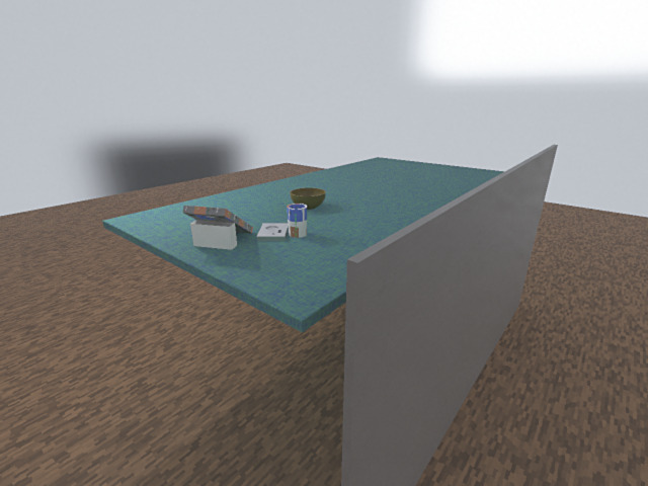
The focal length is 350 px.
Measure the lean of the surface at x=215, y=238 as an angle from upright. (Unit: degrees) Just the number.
0
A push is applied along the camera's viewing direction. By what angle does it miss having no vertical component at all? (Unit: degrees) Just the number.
22
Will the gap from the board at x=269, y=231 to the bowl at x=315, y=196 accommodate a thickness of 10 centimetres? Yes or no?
yes
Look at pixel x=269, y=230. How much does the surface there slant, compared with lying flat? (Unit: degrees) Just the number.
3
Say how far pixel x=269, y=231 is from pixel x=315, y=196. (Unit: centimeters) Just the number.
29
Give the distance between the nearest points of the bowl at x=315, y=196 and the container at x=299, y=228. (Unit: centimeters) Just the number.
20
